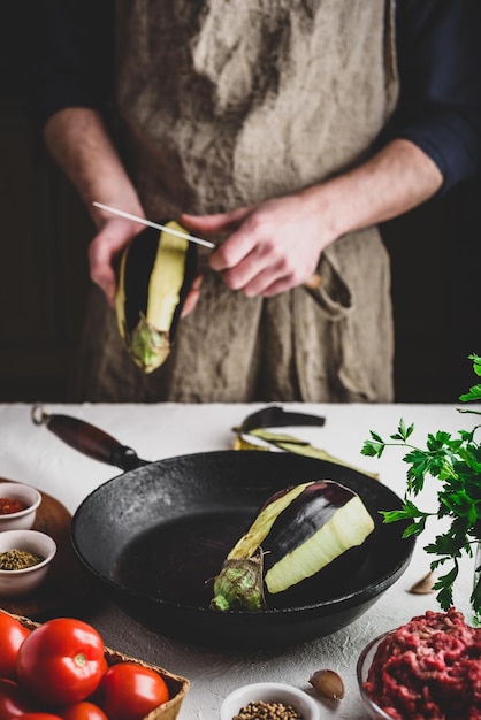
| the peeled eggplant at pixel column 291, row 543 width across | 66 mm. |
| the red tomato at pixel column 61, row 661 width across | 56 mm. |
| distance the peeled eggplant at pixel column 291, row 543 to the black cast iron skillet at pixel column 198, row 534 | 178 mm. |
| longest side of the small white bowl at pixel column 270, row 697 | 59 mm. |
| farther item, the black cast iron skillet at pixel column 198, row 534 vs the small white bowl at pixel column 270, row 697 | The black cast iron skillet. |
